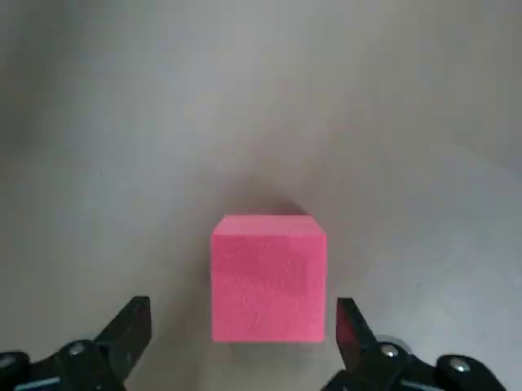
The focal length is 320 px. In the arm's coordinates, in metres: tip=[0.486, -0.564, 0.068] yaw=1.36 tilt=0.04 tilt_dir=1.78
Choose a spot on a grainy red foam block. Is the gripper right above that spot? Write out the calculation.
Grainy red foam block: pixel (269, 258)
Where the gripper would land: (245, 302)
Error right in the image ≈ 0.012 m
Error up in the image ≈ 0.023 m
Image right, in the arm's axes = (cos(yaw), sin(yaw)) = (cos(1.36), sin(1.36)) = (0.209, 0.978)
Image up, in the arm's axes = (-sin(yaw), cos(yaw)) = (-0.978, 0.209)
Move = error right × image right + error up × image up = 0.012 × (0.209, 0.978) + 0.023 × (-0.978, 0.209) = (-0.020, 0.017) m
New position = tip + move = (0.486, -0.564) + (-0.020, 0.017) = (0.466, -0.547) m
Distance to move = √((-0.020)² + 0.017²) = 0.026 m
Lined up (within 0.02 m)? 0.026 ≥ 0.02, so no
